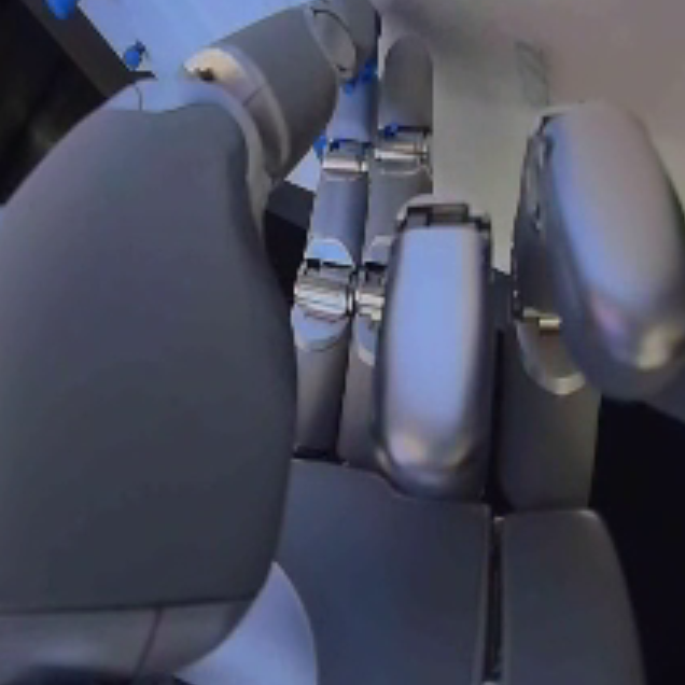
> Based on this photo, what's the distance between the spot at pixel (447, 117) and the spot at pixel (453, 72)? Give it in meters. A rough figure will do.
Estimated: 0.02 m.
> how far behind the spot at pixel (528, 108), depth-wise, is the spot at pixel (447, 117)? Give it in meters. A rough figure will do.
Something like 0.03 m.
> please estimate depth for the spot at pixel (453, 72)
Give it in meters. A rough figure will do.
0.13 m from the camera.
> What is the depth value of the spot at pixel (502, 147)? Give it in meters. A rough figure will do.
Around 0.15 m.
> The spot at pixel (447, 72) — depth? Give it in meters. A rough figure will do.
Approximately 0.13 m.
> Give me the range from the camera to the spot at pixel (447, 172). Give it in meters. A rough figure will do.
Around 0.18 m.
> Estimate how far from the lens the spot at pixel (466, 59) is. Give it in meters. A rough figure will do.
Roughly 0.12 m from the viewpoint.
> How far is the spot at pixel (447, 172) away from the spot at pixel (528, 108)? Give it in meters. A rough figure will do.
Roughly 0.06 m.
